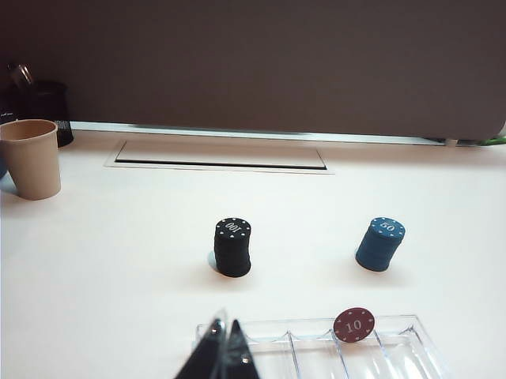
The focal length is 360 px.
<question>If the image is rotated 180 degrees, which side of the paper cup does the chip at (353,324) end up on: left or right?
A) left
B) right</question>
<answer>A)</answer>
<question>With the gripper at the image centre, which of its sides is less likely to bump the paper cup, right or left?
A) right
B) left</question>
<answer>A)</answer>
<question>A scan reads the image's pixels row by row starting from the top. Which does it reach first, the paper cup or the chip at (353,324)?
A) the chip
B) the paper cup</question>
<answer>B)</answer>
<question>If rows were numbered upward starting from the bottom edge, which of the chip at (353,324) or the paper cup would be in a higher-numbered row?
A) the paper cup
B) the chip</question>
<answer>A)</answer>
<question>If the two vertical halves of the frame changed places, would the chip at (353,324) be found to the right of the centre line?
A) yes
B) no</question>
<answer>B)</answer>
